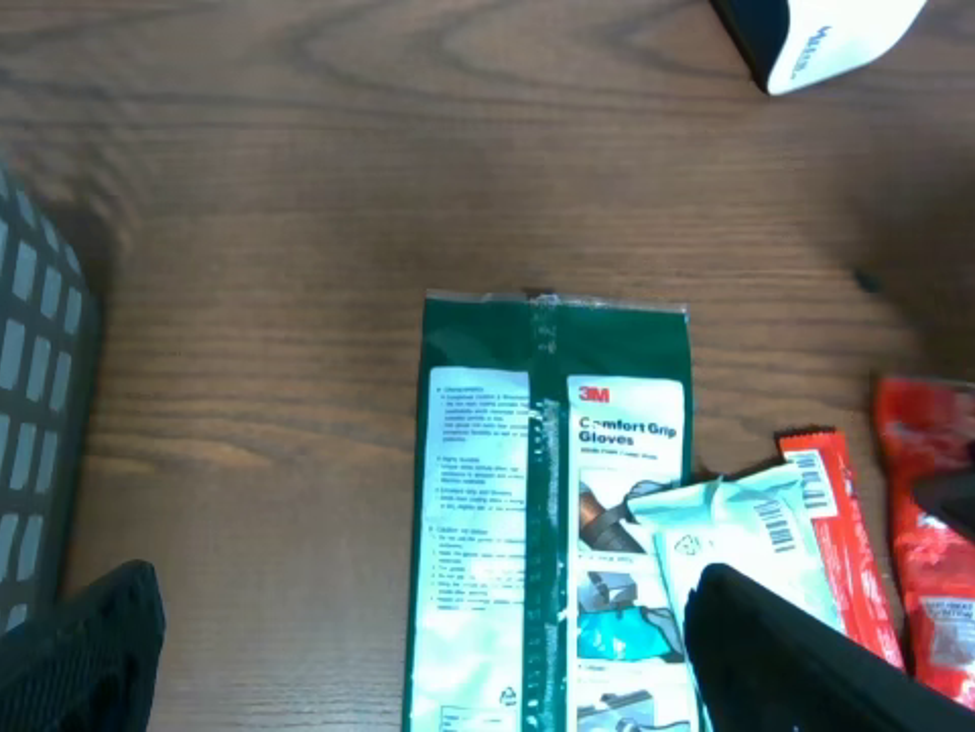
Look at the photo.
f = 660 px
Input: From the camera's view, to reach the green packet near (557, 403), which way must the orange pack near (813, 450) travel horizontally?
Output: Left.
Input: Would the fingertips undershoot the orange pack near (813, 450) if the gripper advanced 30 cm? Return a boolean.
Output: False
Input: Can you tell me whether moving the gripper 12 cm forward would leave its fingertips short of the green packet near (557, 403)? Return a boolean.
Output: True
